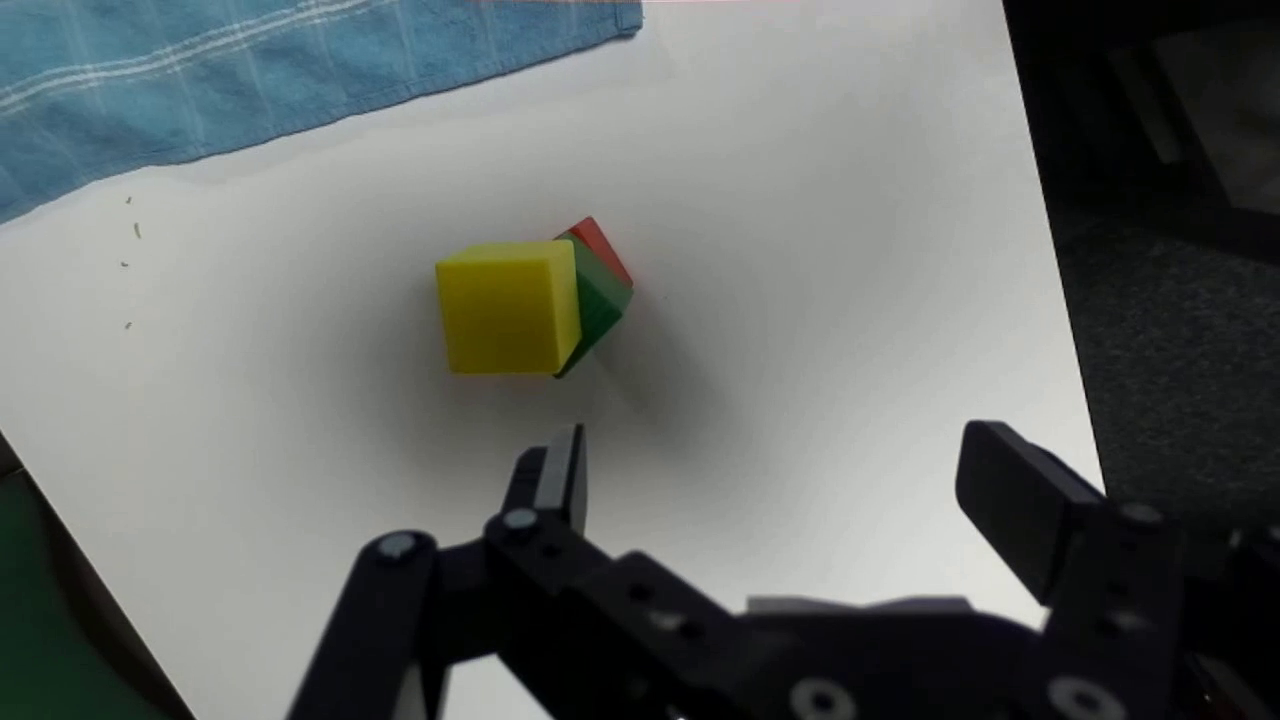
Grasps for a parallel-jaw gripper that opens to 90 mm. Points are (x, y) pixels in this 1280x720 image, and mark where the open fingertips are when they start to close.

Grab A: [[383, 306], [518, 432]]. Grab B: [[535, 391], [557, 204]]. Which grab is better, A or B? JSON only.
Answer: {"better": "B", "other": "slips"}

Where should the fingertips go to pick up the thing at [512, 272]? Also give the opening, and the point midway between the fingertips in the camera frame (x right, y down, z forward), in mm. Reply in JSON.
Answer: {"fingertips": [[451, 230], [588, 367]], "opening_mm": 87, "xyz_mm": [-49, -27, 310]}

